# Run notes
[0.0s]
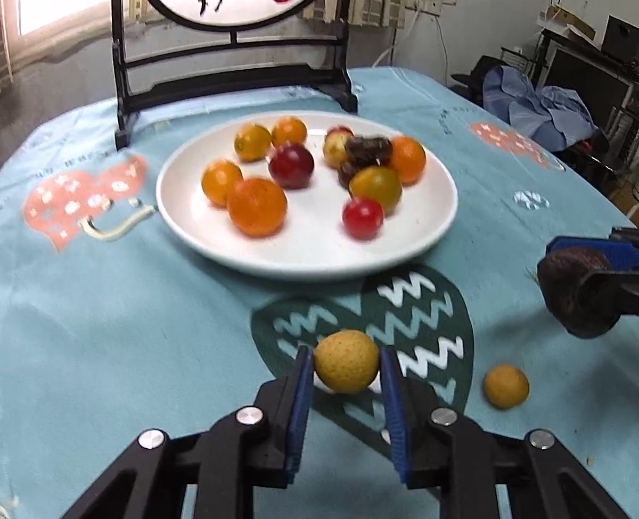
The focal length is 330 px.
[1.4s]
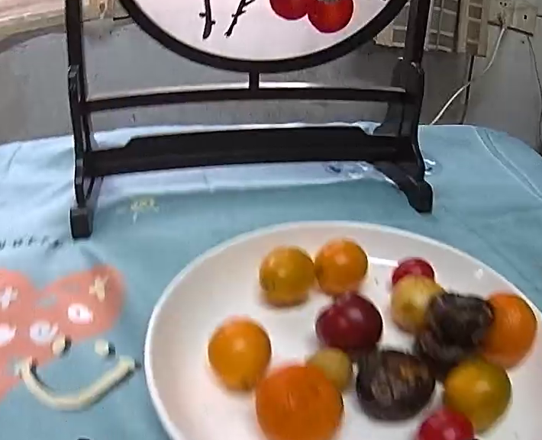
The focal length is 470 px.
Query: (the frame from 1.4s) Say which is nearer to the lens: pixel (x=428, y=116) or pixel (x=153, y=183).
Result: pixel (x=153, y=183)
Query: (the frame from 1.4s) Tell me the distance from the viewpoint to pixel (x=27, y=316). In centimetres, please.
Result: 29.2 cm
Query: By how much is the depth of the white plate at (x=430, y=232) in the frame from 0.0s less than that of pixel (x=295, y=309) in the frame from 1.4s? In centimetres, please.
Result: 9.2 cm
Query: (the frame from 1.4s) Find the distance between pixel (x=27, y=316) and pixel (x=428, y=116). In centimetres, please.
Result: 109.4 cm
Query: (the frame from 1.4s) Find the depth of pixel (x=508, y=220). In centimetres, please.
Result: 45.7 cm
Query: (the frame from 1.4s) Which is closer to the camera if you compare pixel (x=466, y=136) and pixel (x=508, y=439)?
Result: pixel (x=508, y=439)
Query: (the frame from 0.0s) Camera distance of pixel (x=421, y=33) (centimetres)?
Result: 103.5 cm
